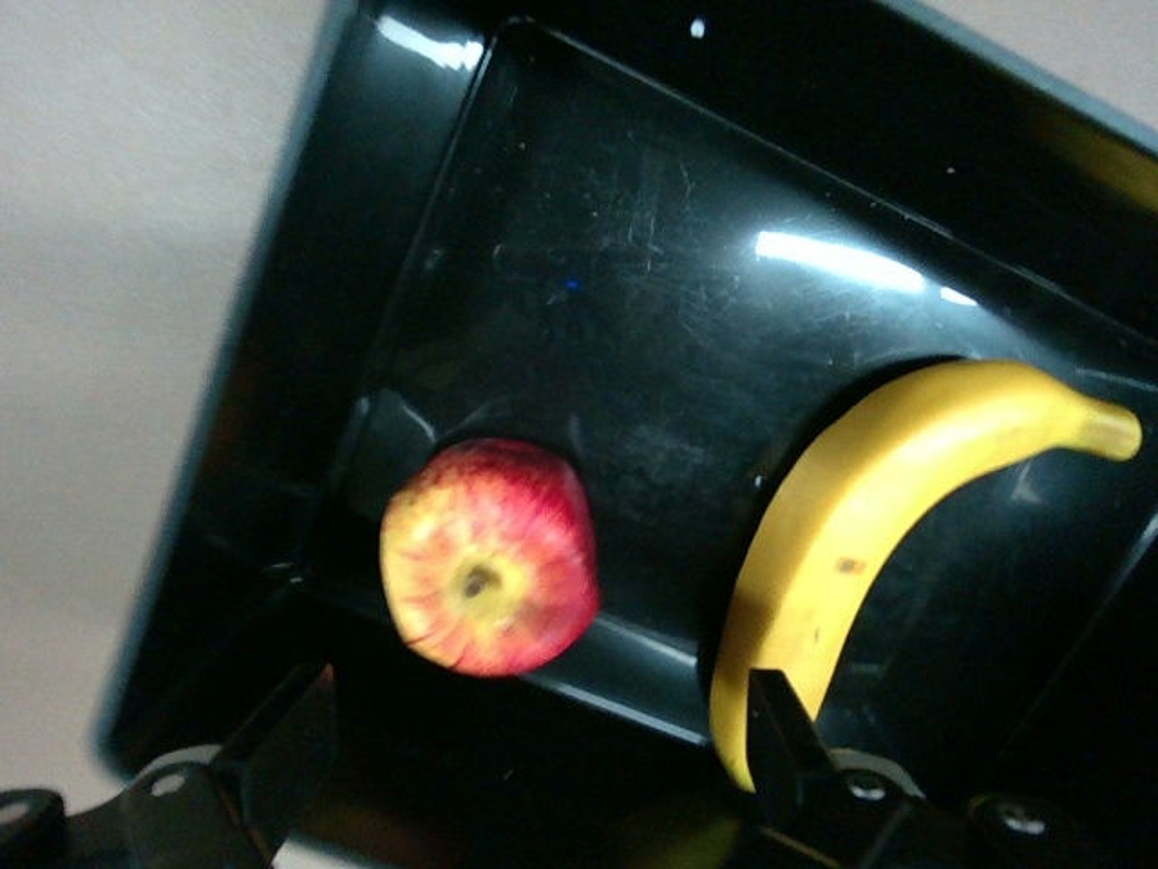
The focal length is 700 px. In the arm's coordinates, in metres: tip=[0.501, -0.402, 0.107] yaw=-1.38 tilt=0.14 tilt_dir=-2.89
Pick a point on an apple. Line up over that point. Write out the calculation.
Apple: pixel (491, 556)
Going straight down, the gripper lands at: (548, 622)
Gap right in the picture ≈ -0.016 m
Gap up in the picture ≈ 0.020 m
Picture right, in the arm's axes = (cos(yaw), sin(yaw)) = (cos(-1.38), sin(-1.38)) = (0.190, -0.982)
Picture up, in the arm's axes = (-sin(yaw), cos(yaw)) = (0.982, 0.190)
Move = gap right · picture right + gap up · picture up = -0.016 · (0.190, -0.982) + 0.020 · (0.982, 0.190) = (0.017, 0.020) m
Goal = tip + move = (0.501, -0.402) + (0.017, 0.020) = (0.518, -0.382) m
Distance to move = √(0.017² + 0.020²) = 0.026 m
Lined up to begin with (within 0.02 m)? 0.026 ≥ 0.02, so no
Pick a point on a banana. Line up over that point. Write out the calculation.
Banana: pixel (869, 525)
Going straight down, the gripper lands at: (548, 622)
Gap right in the picture ≈ 0.103 m
Gap up in the picture ≈ 0.019 m
Picture right, in the arm's axes = (cos(yaw), sin(yaw)) = (cos(-1.38), sin(-1.38)) = (0.190, -0.982)
Picture up, in the arm's axes = (-sin(yaw), cos(yaw)) = (0.982, 0.190)
Move = gap right · picture right + gap up · picture up = 0.103 · (0.190, -0.982) + 0.019 · (0.982, 0.190) = (0.038, -0.098) m
Goal = tip + move = (0.501, -0.402) + (0.038, -0.098) = (0.539, -0.500) m
Distance to move = √(0.038² + (-0.098)²) = 0.105 m
Lined up to begin with (within 0.02 m)? 0.105 ≥ 0.02, so no
